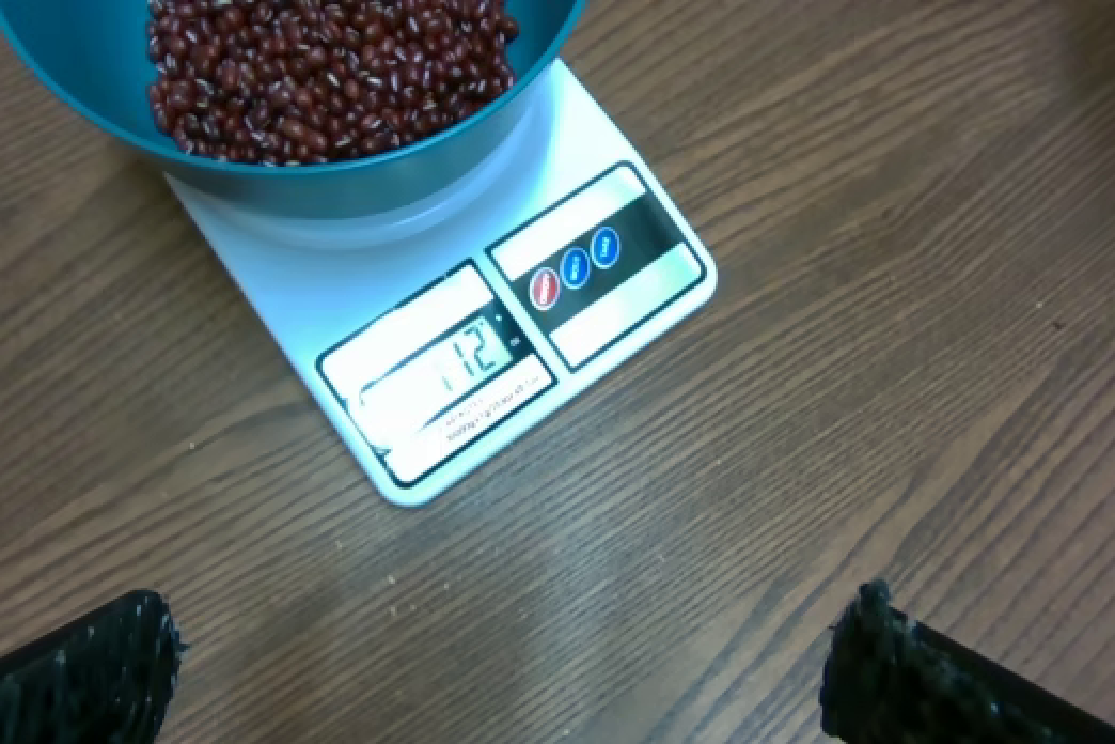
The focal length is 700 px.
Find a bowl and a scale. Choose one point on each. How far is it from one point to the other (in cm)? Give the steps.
Bowl: at (77, 39), depth ≈ 20.3 cm
Scale: at (458, 306), depth ≈ 25.0 cm
Gap in the image plane ≈ 13.1 cm
Depth gap = 25.0 - 20.3 = 4.7 cm
Distance = √(gap in the image plane² + depth gap²) = √(13.1² + 4.7²) = 13.9 cm
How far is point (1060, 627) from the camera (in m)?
0.261
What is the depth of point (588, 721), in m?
0.241
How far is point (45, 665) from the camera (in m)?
0.071
